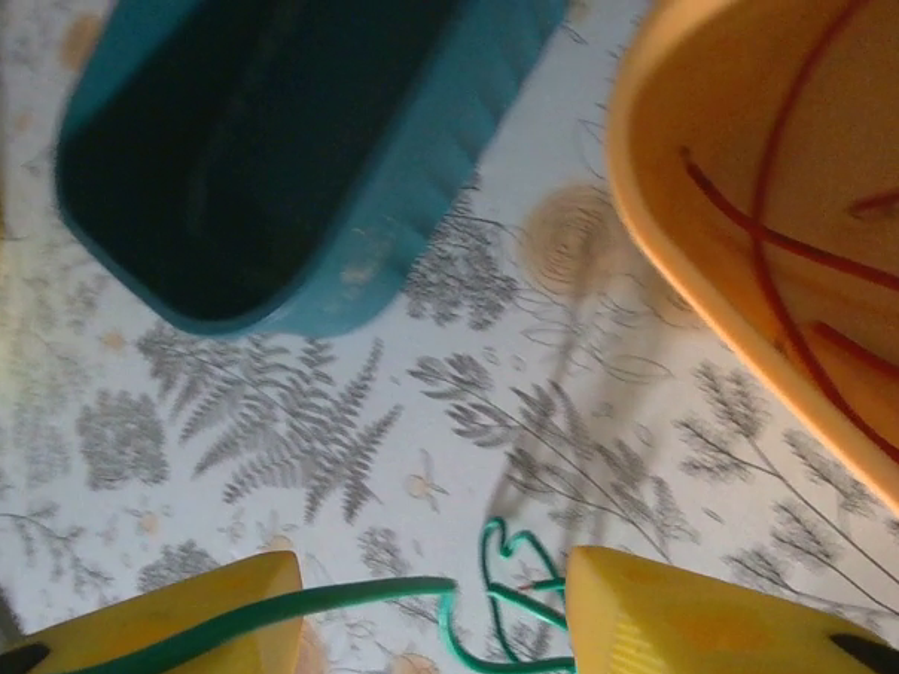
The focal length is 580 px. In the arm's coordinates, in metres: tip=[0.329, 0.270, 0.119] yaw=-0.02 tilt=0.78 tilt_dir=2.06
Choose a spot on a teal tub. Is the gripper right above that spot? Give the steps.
Teal tub: at (438, 164)
Where the gripper would land: (574, 531)
Gap right in the image ≈ -0.026 m
Gap up in the image ≈ 0.115 m
Image right, in the arm's axes = (cos(yaw), sin(yaw)) = (cos(-0.02), sin(-0.02)) = (1.000, -0.020)
Image up, in the arm's axes = (-sin(yaw), cos(yaw)) = (0.020, 1.000)
Move = gap right * image right + gap up * image up = -0.026 * (1.000, -0.020) + 0.115 * (0.020, 1.000) = (-0.024, 0.116) m
New position = tip + move = (0.329, 0.270) + (-0.024, 0.116) = (0.305, 0.386) m
Distance to move = sqrt((-0.024)^2 + 0.116^2) = 0.118 m
Lined up (within 0.02 m)? 0.118 >= 0.02, so no
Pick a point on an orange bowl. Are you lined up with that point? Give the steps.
Orange bowl: at (691, 90)
Where the gripper would land: (574, 531)
Gap right in the image ≈ 0.049 m
Gap up in the image ≈ 0.114 m
Image right, in the arm's axes = (cos(yaw), sin(yaw)) = (cos(-0.02), sin(-0.02)) = (1.000, -0.020)
Image up, in the arm's axes = (-sin(yaw), cos(yaw)) = (0.020, 1.000)
Move = gap right * image right + gap up * image up = 0.049 * (1.000, -0.020) + 0.114 * (0.020, 1.000) = (0.051, 0.113) m
New position = tip + move = (0.329, 0.270) + (0.051, 0.113) = (0.380, 0.383) m
Distance to move = sqrt(0.051^2 + 0.113^2) = 0.124 m
Lined up (within 0.02 m)? 0.124 >= 0.02, so no
